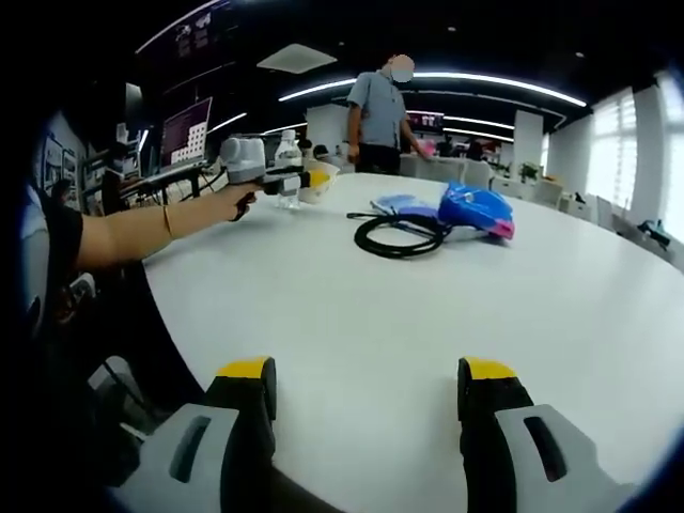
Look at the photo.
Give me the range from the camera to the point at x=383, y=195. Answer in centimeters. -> around 63.1 centimeters
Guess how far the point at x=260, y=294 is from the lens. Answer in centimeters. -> around 19.7 centimeters
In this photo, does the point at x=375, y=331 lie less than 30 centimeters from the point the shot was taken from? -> yes
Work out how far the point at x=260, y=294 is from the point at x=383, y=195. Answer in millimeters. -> around 511 millimeters
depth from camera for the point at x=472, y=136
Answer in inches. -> around 175.7 inches
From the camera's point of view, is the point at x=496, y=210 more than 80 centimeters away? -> no
